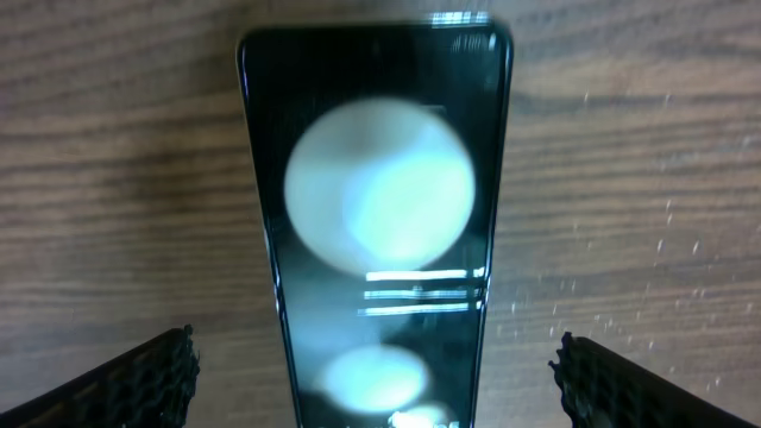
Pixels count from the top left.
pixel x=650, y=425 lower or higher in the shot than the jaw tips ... Lower.
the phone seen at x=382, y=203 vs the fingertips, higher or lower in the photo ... Higher.
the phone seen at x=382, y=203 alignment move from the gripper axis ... 0.1 cm right; 2.3 cm up.
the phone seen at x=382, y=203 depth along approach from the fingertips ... 3.8 cm.
